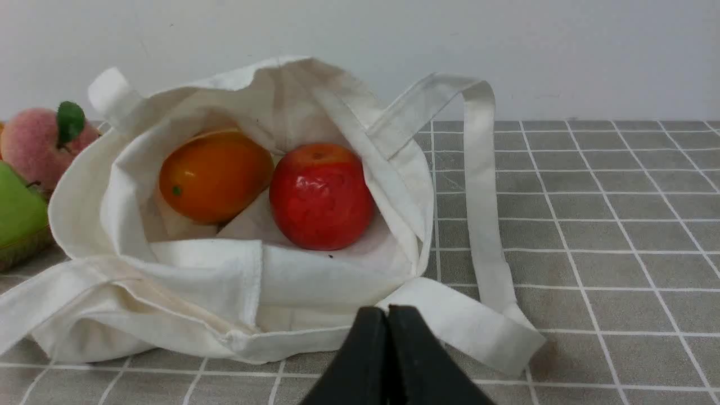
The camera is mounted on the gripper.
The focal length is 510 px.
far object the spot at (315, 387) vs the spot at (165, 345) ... the spot at (165, 345)
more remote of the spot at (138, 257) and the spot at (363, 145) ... the spot at (363, 145)
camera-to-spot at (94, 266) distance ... 290 mm
